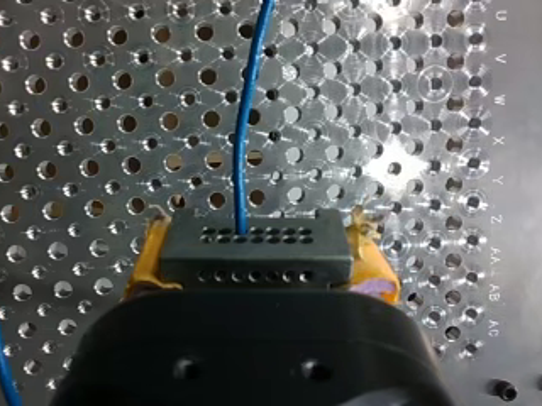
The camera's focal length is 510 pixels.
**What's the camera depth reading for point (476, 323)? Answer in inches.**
11.4 in.

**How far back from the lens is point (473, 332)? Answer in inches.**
11.4 in.

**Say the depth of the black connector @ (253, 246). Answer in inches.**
4.4 in.

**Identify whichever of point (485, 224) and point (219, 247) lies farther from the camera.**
Point (485, 224).

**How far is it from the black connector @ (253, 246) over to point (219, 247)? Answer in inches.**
0.3 in.

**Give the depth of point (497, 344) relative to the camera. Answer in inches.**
11.5 in.

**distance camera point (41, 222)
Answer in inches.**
10.0 in.

